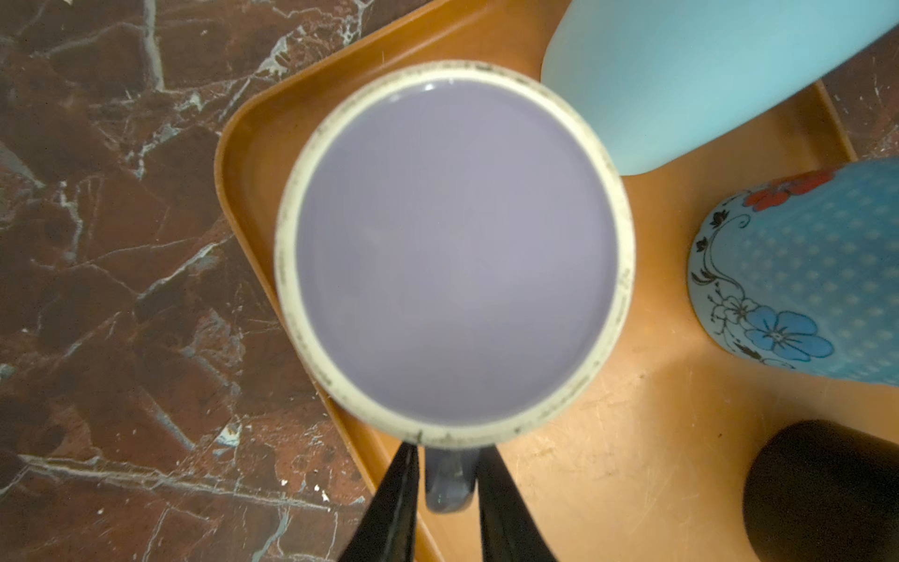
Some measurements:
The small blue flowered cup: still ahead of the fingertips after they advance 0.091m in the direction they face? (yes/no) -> No
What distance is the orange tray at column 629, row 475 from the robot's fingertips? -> Around 0.117m to the orange tray.
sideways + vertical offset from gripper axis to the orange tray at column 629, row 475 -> Go 0.091m right and 0.064m down.
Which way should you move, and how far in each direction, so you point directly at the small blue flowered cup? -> Slide 0.127m right and 0.045m up.
